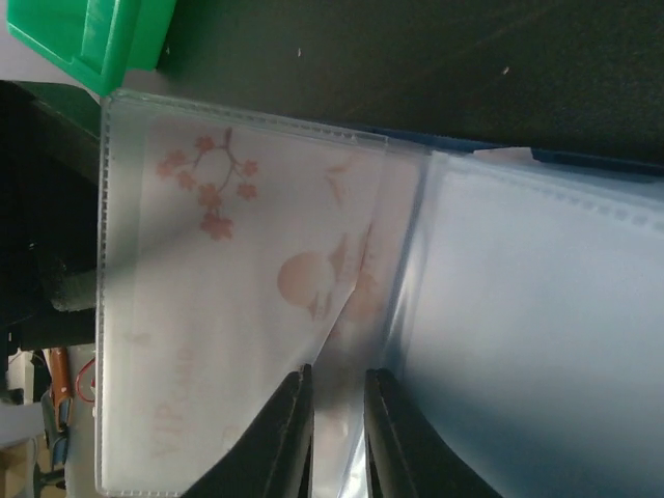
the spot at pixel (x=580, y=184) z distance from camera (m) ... 0.06
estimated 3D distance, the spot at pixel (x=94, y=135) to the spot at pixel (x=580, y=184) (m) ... 0.10
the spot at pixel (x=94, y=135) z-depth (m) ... 0.10
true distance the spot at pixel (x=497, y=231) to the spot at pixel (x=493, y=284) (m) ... 0.01
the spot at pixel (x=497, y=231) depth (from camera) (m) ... 0.07
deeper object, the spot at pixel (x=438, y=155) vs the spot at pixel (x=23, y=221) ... spot at pixel (x=23, y=221)
